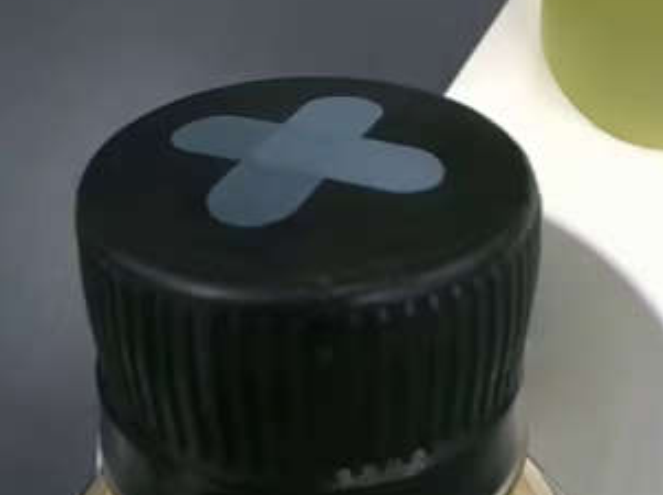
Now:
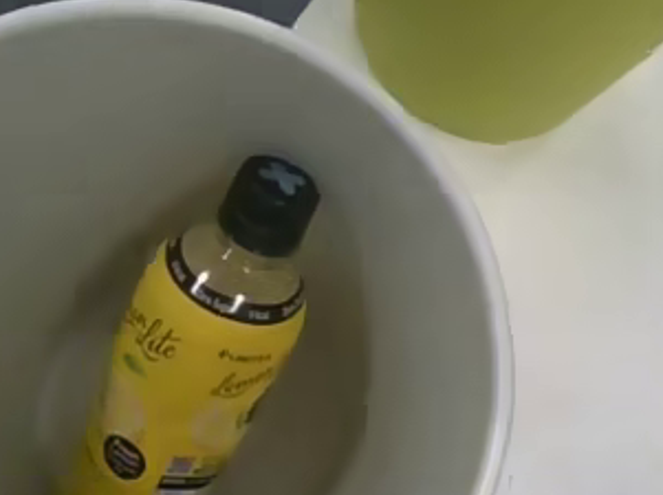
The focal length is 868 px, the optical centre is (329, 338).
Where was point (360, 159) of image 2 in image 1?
[573, 278]
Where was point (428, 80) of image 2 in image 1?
[612, 109]
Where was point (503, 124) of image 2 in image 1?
out of view
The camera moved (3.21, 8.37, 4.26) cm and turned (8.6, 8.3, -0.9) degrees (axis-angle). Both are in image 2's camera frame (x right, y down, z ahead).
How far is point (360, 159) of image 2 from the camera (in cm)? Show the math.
In image 1: (573, 278)
Lens distortion: small
Corrected for the turn = (573, 278) rotated by (-8.6, -8.3, 0.9) degrees = (442, 411)
Parallax in y = 411 - 159 = 252 px
Pixels from centre = 411 - 338 = 73 px
Depth = (focal length * move down - pixels from centre * move ahead) / parallax = (868 * 8.37 - 73 * 4.26) / 252 = (7265.16 - 310.98) / 252 = 6954.18 / 252 = 27.6 cm
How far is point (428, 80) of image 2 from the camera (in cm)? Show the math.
In image 1: (612, 109)
Lens distortion: small
Corrected for the turn = (612, 109) rotated by (-8.6, -8.3, 0.9) degrees = (475, 253)
Parallax in y = 253 - 80 = 173 px
Pixels from centre = 253 - 338 = -85 px
Depth = (focal length * move down - pixels from centre * move ahead) / parallax = (868 * 8.37 - (-85) * 4.26) / 173 = (7265.16 - (-362.1)) / 173 = 7627.26 / 173 = 44.1 cm
